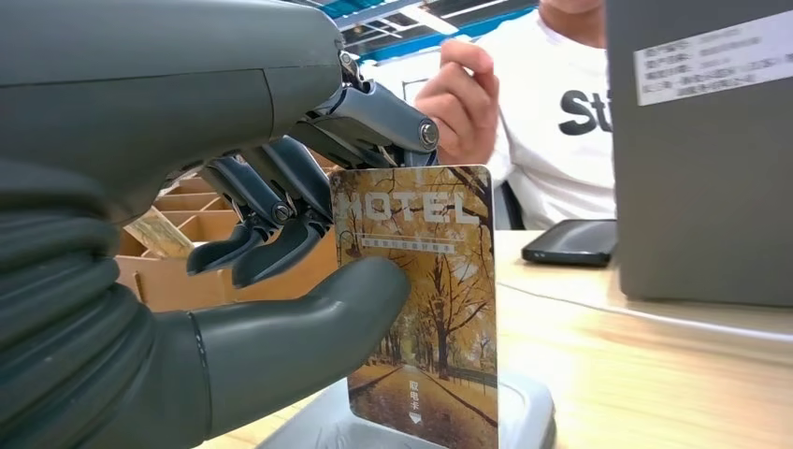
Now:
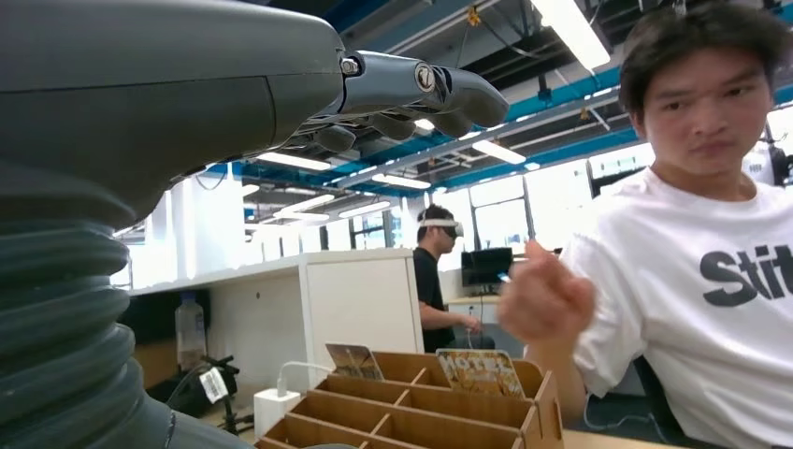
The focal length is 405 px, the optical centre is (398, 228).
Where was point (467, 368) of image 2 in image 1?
moved
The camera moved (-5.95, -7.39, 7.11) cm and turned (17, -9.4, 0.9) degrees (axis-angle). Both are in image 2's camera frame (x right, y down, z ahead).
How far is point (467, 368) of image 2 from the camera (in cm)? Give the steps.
Match in image 1: it moved, so can't triangulate
Depth by eye: about 26.6 cm
